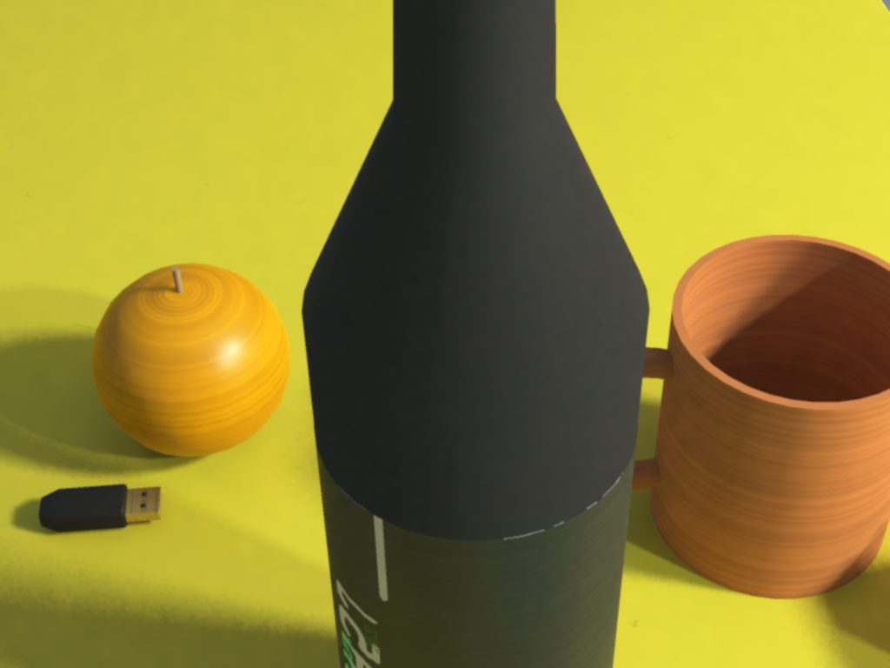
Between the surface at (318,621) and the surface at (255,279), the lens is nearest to the surface at (318,621).
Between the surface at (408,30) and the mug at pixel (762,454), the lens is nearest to the surface at (408,30).
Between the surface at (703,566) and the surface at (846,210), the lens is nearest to the surface at (703,566).
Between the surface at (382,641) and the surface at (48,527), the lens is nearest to the surface at (382,641).
